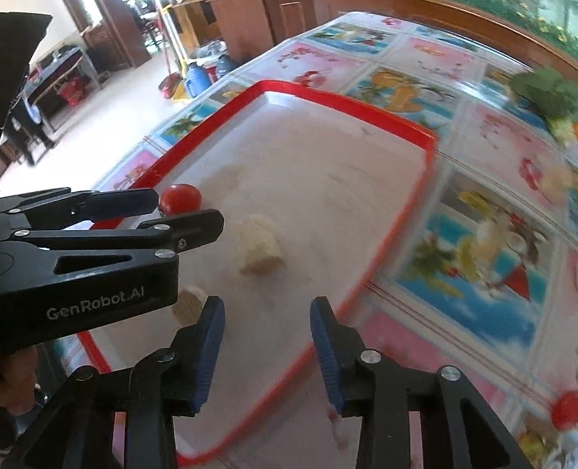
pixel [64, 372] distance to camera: 16 centimeters
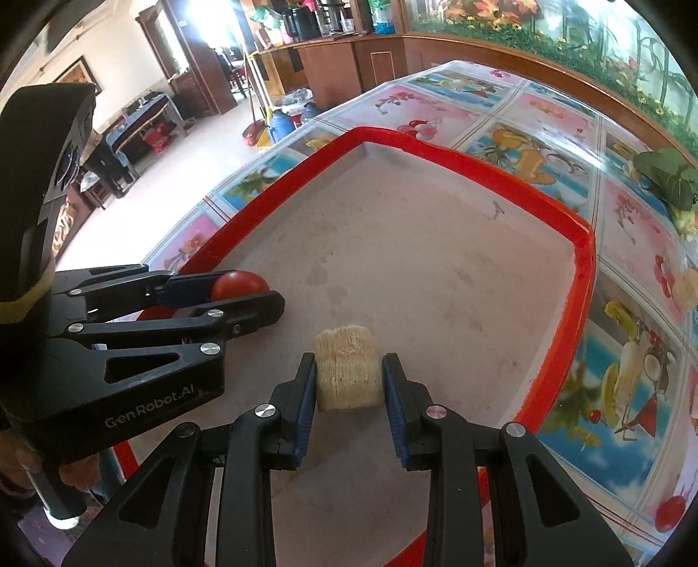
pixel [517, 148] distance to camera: 20 centimeters
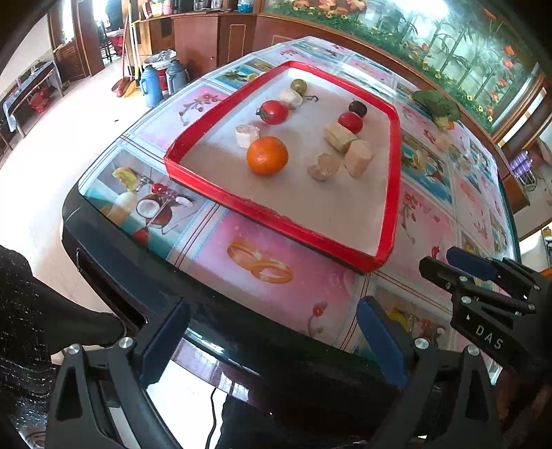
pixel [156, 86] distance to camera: 109 centimeters
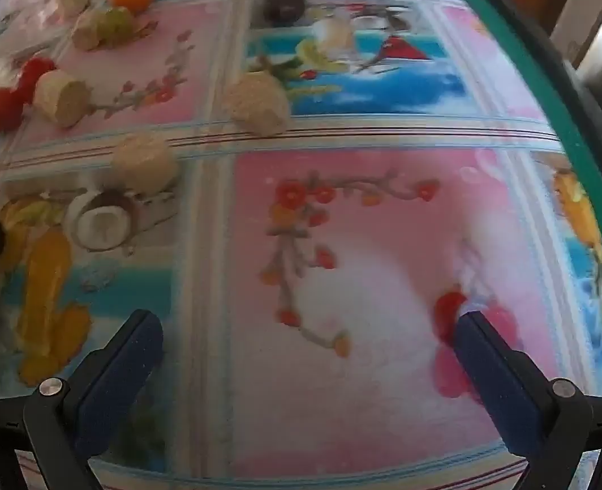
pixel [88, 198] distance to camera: 14 centimeters
